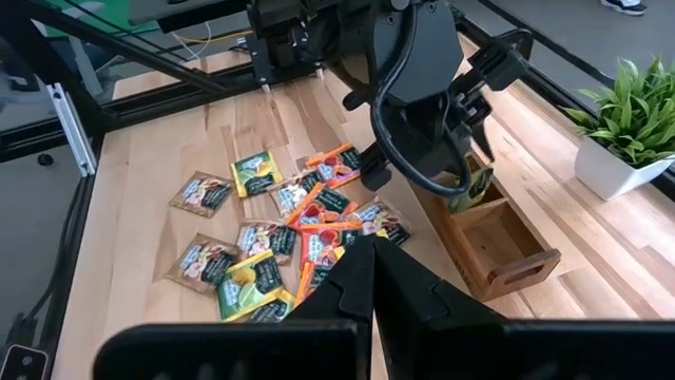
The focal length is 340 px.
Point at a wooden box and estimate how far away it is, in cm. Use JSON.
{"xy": [502, 249], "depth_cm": 38.0}
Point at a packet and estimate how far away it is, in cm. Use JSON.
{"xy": [249, 286], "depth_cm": 38.8}
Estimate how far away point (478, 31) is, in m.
0.668
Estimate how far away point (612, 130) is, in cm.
34.6
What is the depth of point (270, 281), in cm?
38.9
